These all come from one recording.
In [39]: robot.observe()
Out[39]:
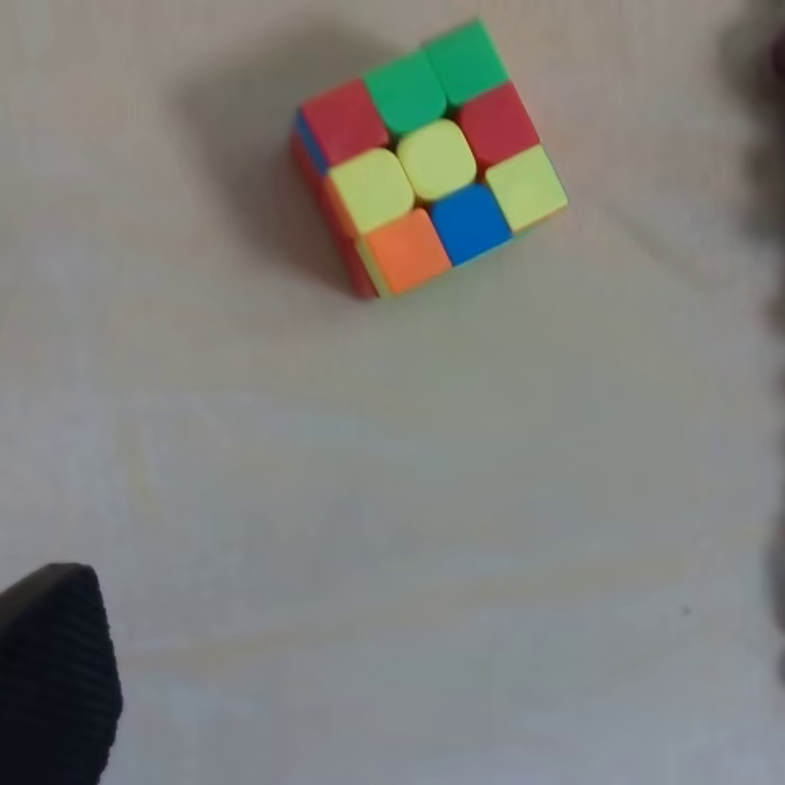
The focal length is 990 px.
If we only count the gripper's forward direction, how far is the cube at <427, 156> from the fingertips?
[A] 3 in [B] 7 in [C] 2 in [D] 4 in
[B]

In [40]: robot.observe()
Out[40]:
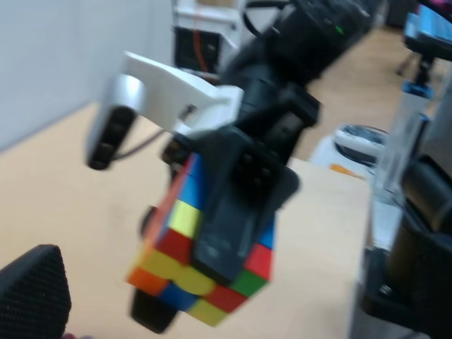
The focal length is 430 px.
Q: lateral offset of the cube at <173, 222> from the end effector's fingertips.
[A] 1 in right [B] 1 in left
[B]

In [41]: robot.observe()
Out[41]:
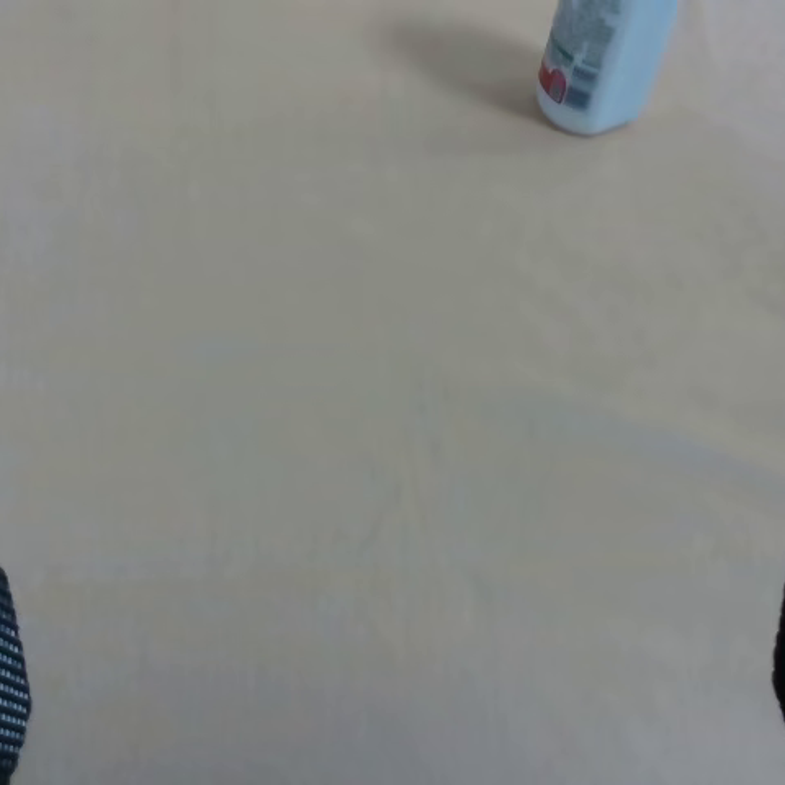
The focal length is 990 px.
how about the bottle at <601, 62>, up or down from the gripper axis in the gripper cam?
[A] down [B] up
[B]

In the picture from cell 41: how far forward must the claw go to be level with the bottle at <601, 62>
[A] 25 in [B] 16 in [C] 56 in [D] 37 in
[B]

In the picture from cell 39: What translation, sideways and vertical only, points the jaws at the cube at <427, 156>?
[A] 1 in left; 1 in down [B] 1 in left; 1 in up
[B]

